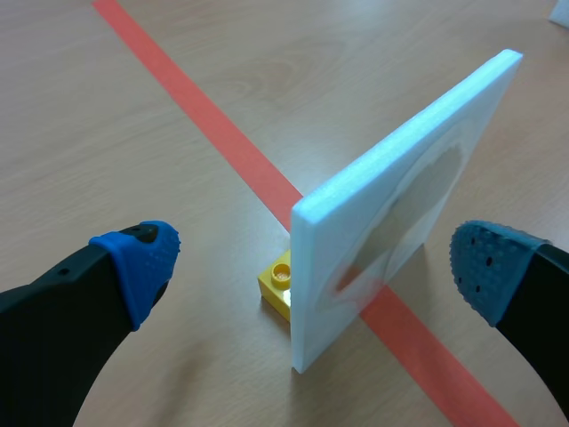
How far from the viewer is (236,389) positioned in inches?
5.29

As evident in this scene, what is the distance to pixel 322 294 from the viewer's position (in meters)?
0.092

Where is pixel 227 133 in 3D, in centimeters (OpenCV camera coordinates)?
(-3.6, -5.1, 20.6)

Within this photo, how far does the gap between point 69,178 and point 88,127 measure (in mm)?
40

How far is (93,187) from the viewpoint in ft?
0.619

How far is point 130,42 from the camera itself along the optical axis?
10.20 inches

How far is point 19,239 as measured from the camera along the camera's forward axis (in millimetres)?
173

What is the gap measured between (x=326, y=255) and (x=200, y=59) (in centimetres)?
21.9

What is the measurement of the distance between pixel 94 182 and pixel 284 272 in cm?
12.3

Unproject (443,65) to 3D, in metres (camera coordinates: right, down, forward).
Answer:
(0.104, -0.104, 0.233)

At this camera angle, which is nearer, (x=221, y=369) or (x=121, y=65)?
(x=221, y=369)

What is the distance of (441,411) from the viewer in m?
0.128

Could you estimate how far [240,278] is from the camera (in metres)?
0.158

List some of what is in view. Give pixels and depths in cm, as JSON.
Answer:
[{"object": "small yellow brick", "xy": [280, 289], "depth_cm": 13.5}]

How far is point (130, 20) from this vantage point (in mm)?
275

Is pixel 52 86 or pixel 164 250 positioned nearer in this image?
pixel 164 250

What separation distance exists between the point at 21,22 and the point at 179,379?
12.33 inches

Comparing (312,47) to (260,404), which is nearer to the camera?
(260,404)
